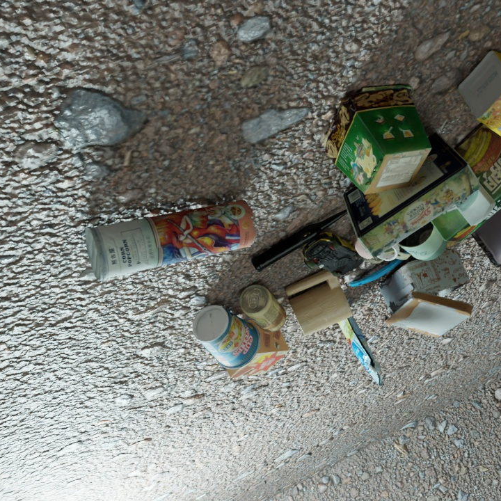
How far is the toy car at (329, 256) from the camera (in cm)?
114.3
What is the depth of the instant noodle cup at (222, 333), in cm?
115.9
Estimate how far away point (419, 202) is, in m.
0.92
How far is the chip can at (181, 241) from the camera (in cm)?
86.0
